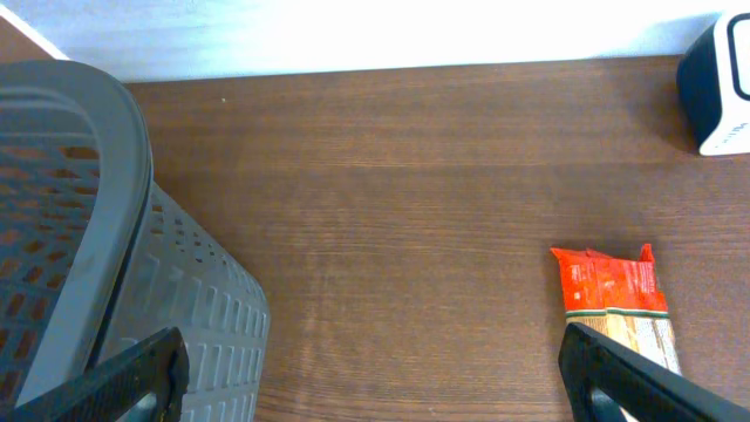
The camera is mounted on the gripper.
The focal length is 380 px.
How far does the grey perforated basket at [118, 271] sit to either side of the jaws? To be in line with the grey perforated basket, the fingertips should slide 9.5cm left.
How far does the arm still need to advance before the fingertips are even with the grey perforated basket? Ignoring sideways offset, the grey perforated basket is ahead of the fingertips along the approach axis by 4.6cm.
